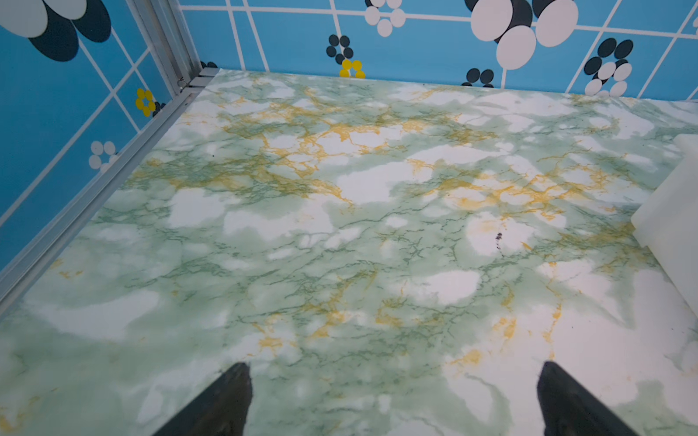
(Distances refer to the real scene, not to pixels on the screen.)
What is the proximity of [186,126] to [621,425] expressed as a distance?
1.247 feet

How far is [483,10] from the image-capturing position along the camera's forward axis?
1.184 feet

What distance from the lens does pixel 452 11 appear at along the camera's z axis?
36.6 centimetres

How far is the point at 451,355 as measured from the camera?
0.575ft

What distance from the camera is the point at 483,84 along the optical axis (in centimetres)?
42.3

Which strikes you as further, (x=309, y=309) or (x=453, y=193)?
(x=453, y=193)

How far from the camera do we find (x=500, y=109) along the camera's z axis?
34.9 centimetres

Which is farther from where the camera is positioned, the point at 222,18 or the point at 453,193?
the point at 222,18

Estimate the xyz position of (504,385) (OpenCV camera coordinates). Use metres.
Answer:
(0.091, 0.091, 0.163)

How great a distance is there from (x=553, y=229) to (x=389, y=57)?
312mm

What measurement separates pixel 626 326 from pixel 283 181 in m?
0.281

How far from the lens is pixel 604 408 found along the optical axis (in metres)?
0.065

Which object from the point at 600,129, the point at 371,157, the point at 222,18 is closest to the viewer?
the point at 371,157

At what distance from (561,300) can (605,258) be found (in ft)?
0.200

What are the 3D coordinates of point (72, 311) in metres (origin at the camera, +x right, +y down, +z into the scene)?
(-0.166, 0.053, 0.208)

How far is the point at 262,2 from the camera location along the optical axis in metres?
0.383

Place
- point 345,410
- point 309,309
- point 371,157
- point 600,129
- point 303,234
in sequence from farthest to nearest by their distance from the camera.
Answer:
point 600,129 > point 371,157 > point 303,234 > point 309,309 > point 345,410

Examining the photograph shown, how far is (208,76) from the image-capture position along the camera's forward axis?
428mm

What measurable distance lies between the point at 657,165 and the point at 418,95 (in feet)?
0.920

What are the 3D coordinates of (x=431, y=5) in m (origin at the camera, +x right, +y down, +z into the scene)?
(0.108, -0.259, 0.364)

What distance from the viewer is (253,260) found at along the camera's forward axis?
0.736 feet

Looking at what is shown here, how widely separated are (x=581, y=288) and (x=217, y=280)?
0.258 m
